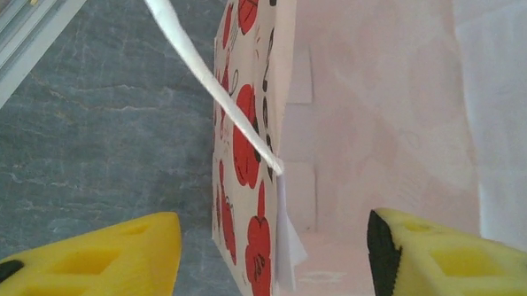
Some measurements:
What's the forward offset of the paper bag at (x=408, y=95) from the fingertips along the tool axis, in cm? The paper bag at (x=408, y=95): 15 centimetres.
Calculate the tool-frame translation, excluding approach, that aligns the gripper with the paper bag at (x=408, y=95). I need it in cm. It's 10 centimetres right and 3 centimetres down in the gripper's frame.
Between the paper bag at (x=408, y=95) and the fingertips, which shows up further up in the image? In the image, the paper bag at (x=408, y=95) appears further up.
